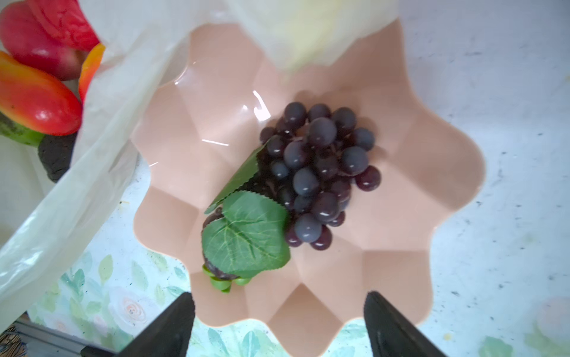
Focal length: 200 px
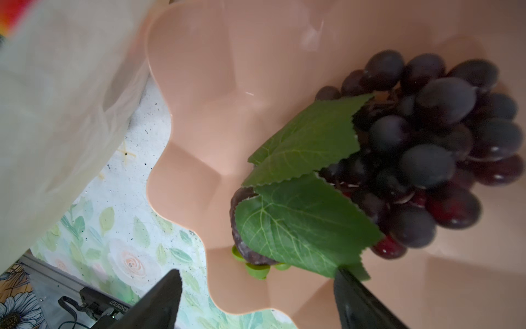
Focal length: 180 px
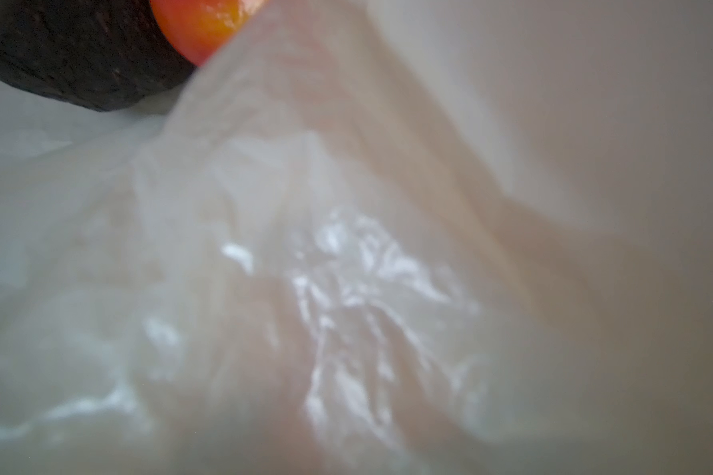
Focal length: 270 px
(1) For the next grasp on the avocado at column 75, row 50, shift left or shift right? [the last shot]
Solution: Left
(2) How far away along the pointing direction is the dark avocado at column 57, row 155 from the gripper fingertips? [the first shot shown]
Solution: ~14.1 cm
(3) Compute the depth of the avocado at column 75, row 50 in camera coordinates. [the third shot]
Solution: ~10.3 cm
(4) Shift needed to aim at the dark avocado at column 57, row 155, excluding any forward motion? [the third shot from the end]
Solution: Left 22.9 cm and up 2.4 cm
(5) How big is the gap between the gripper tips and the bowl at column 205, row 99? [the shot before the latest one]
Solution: ~10.9 cm
